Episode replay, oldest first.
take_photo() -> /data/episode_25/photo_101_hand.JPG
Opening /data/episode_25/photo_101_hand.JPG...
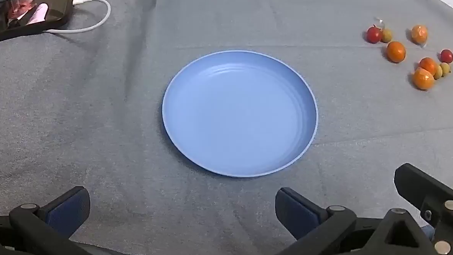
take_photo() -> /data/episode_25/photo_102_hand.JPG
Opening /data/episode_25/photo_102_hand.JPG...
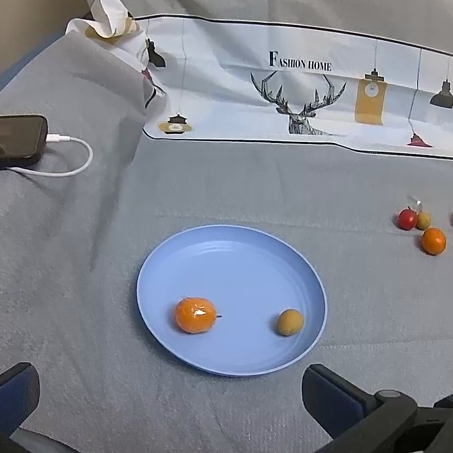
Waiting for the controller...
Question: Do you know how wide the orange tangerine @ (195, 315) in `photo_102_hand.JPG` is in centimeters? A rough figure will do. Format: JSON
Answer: {"answer_cm": 4}

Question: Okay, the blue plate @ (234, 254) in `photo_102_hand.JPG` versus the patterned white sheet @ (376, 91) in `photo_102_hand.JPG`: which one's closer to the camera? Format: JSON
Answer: {"answer": "blue plate"}

